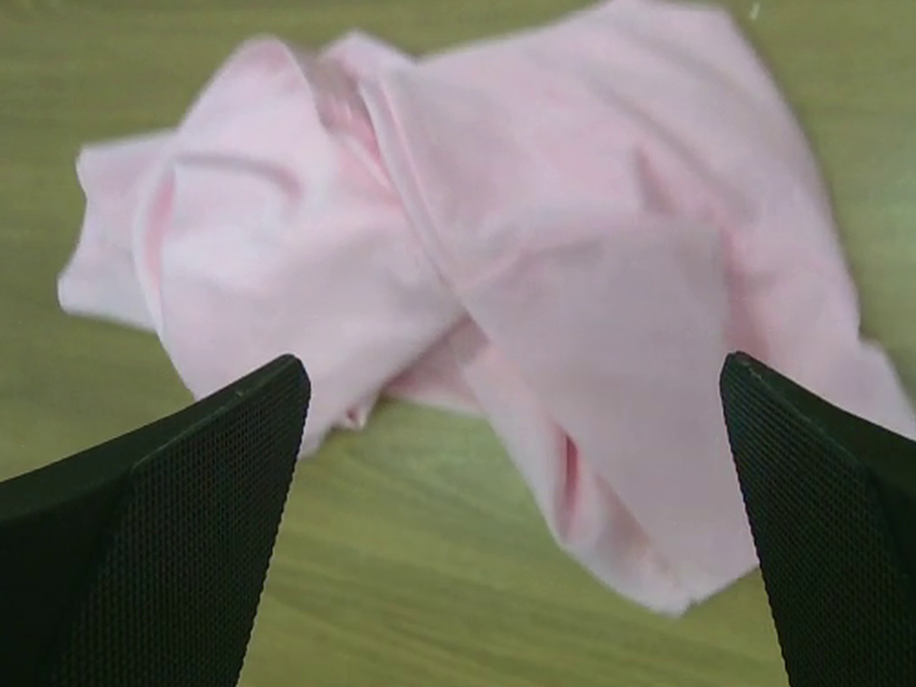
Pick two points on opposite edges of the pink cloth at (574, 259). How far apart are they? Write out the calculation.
Physical span ≈ 30.9 cm
Endpoints: (204, 92), (910, 410)
Span in the image = √((910 - 204)² + (410 - 92)²) = 774 px
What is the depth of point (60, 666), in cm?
7.4
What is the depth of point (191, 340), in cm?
28.9
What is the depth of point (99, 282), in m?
0.36
